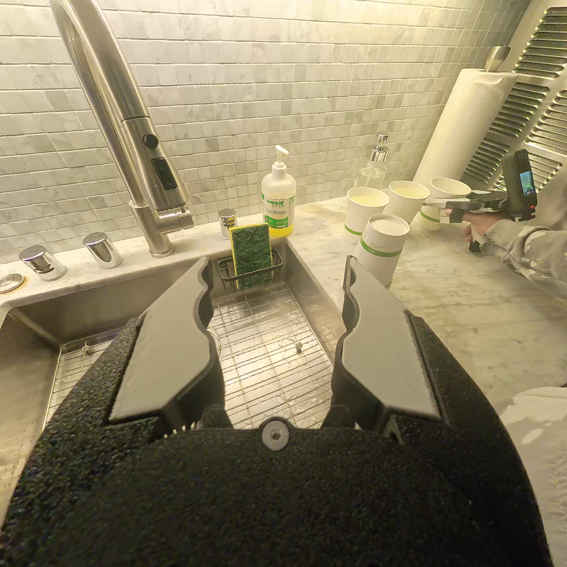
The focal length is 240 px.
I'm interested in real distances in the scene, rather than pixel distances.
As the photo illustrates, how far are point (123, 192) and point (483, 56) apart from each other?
0.933 meters

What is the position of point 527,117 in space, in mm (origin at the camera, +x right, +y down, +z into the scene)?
(572, -390, 558)

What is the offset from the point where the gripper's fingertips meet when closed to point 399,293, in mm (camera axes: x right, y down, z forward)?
(233, 34, 326)

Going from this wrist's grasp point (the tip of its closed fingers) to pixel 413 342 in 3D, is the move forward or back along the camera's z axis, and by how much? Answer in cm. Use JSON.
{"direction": "back", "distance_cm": 7.3}

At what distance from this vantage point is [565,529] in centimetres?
14.9

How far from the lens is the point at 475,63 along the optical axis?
0.607 m

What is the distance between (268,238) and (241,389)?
343 millimetres

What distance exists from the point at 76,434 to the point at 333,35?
66.3 centimetres

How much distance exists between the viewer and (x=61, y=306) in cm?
48.8

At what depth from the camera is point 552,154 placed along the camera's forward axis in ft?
1.767

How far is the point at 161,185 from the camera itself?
24.6 centimetres

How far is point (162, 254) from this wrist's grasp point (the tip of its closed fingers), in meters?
0.462

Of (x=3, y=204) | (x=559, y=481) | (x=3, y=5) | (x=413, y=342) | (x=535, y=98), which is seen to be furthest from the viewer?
(x=535, y=98)

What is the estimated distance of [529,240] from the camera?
41.9cm

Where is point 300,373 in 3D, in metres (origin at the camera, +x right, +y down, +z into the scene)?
(0.039, 0.204, 0.538)

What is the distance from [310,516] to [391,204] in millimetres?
620

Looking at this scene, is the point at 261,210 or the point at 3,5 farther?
the point at 261,210

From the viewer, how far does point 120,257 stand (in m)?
0.511

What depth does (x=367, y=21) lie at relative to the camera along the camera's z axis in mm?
459

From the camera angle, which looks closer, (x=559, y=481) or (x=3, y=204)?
(x=559, y=481)

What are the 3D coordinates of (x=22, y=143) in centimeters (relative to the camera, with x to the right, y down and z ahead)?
(-42.9, -23.0, 39.1)

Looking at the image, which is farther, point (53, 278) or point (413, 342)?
point (53, 278)

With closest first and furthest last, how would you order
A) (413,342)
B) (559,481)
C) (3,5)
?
(413,342)
(559,481)
(3,5)

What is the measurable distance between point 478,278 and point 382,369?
0.591 m

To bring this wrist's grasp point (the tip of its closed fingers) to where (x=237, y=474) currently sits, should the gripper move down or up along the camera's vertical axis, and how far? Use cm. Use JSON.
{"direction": "down", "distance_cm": 5.1}

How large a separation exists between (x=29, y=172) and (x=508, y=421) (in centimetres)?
77.1

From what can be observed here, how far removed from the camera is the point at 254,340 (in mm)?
592
